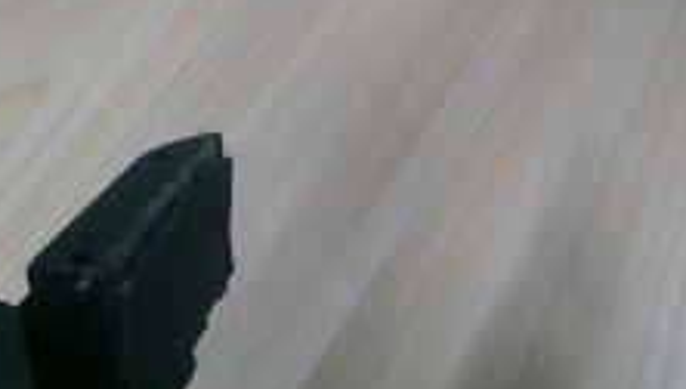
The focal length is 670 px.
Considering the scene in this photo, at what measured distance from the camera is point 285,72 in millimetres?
168

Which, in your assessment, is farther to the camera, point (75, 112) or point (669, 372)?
point (75, 112)

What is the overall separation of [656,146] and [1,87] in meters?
0.159

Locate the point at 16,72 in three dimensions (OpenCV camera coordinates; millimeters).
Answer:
(-81, -31, 173)

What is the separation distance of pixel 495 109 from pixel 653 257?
0.162ft

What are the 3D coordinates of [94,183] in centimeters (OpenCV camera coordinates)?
(-5.5, -0.3, 15.7)

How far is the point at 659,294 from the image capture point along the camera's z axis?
0.448 feet

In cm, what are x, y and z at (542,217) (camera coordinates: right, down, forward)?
(4.4, 0.5, 14.6)

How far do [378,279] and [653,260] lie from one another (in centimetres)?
5.9

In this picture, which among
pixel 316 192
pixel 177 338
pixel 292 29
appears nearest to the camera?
pixel 177 338

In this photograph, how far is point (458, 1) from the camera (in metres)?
0.176

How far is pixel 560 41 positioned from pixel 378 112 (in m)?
0.052

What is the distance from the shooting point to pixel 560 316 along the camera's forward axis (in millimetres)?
136

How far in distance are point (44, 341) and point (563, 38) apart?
14.1 centimetres

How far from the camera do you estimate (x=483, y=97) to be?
0.161 metres

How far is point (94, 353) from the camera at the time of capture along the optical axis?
0.070 metres

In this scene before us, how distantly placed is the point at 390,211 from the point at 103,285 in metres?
0.088

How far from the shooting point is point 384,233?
147 millimetres

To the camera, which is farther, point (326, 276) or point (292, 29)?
point (292, 29)

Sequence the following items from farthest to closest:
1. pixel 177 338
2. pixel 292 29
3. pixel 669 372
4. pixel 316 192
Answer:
pixel 292 29 > pixel 316 192 > pixel 669 372 > pixel 177 338

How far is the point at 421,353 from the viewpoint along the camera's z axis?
5.31 inches

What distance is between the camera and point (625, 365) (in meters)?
0.131
